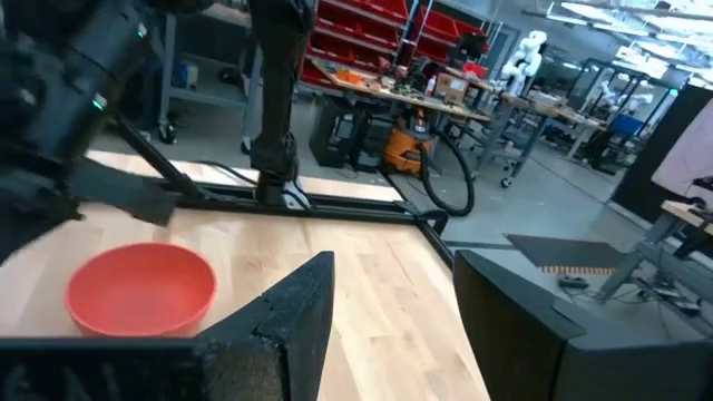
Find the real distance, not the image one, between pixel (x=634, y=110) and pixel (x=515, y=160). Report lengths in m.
2.19m
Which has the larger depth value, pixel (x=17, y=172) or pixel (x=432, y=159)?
Pixel (x=432, y=159)
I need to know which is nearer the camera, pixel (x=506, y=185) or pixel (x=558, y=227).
Pixel (x=558, y=227)
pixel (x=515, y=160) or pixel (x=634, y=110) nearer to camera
Pixel (x=515, y=160)
